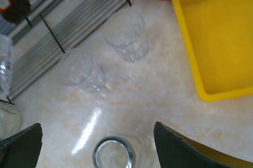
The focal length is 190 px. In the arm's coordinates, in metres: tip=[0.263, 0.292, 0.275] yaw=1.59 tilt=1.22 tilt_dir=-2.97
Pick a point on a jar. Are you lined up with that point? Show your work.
Jar: pixel (114, 159)
Going straight down, the gripper lands at: (149, 148)
Error right in the image ≈ -0.040 m
Error up in the image ≈ -0.022 m
Image right, in the arm's axes = (cos(yaw), sin(yaw)) = (cos(1.59), sin(1.59)) = (-0.019, 1.000)
Image up, in the arm's axes = (-sin(yaw), cos(yaw)) = (-1.000, -0.019)
Move = error right × image right + error up × image up = -0.040 × (-0.019, 1.000) + (-0.022) × (-1.000, -0.019) = (0.023, -0.040) m
New position = tip + move = (0.263, 0.292) + (0.023, -0.040) = (0.286, 0.252) m
Length of the move = √(0.023² + (-0.040)²) = 0.046 m
Lined up (within 0.02 m)? 0.046 ≥ 0.02, so no
